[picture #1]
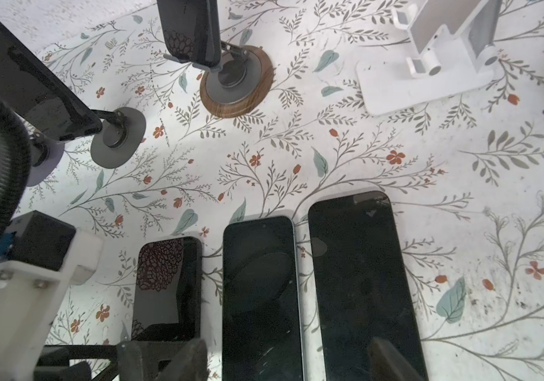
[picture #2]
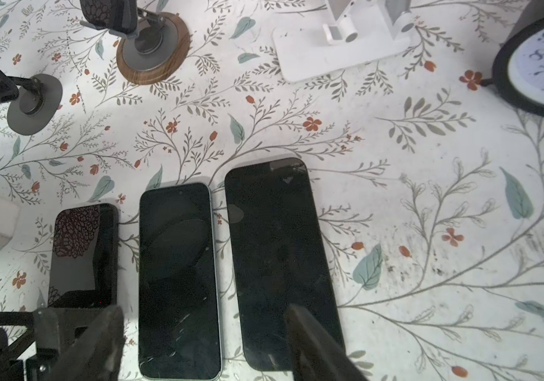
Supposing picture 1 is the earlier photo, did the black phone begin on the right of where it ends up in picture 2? yes
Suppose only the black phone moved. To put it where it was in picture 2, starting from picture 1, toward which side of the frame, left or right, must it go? left
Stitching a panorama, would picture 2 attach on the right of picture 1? yes
